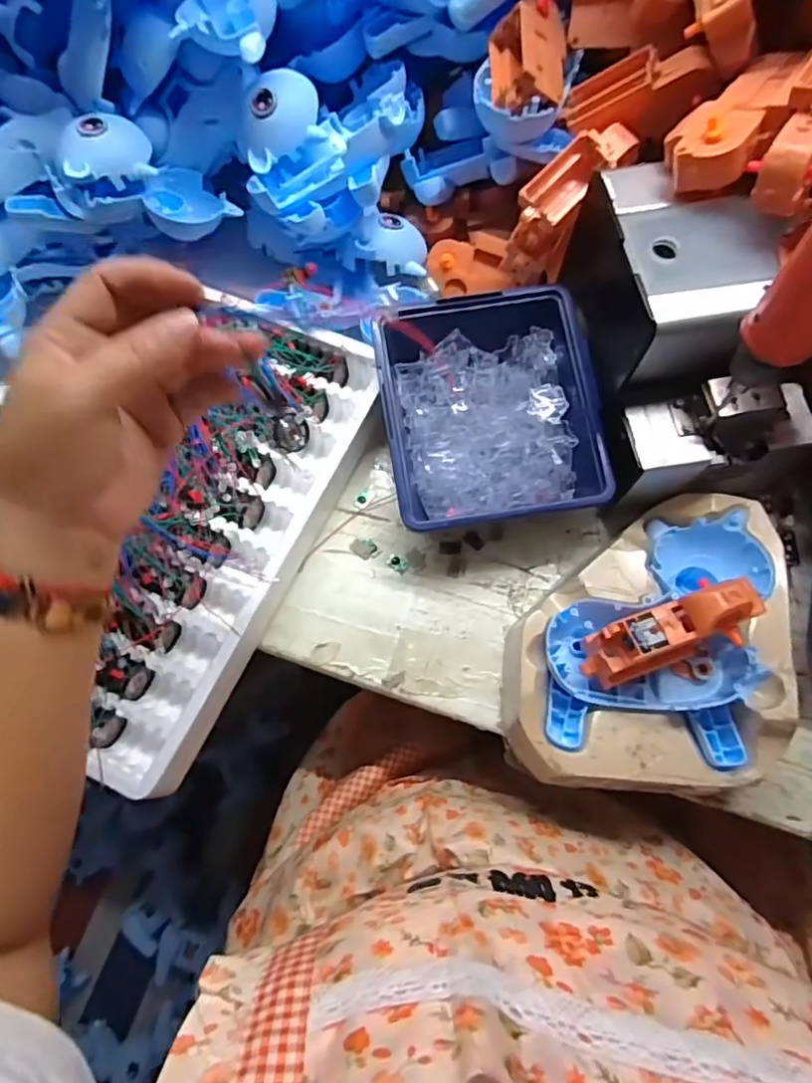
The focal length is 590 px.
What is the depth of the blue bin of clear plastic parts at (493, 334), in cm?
43.1
